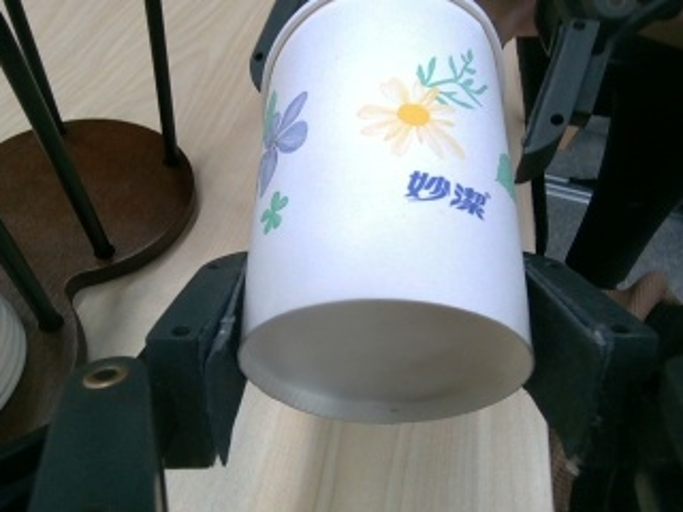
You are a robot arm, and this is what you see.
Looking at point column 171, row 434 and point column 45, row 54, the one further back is point column 45, row 54.
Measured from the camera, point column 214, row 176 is 25.5 cm away.
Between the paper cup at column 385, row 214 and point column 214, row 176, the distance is 20.8 cm.
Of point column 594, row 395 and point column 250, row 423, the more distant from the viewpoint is point column 250, row 423.
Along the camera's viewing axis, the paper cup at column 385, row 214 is 6.5 cm out.
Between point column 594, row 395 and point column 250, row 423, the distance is 13.8 cm.
